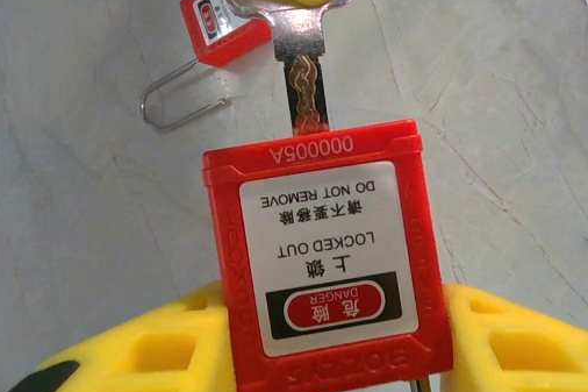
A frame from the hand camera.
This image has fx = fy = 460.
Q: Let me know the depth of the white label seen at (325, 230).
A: Close to 0.076m.
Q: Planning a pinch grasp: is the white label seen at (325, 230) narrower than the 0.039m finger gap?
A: Yes.
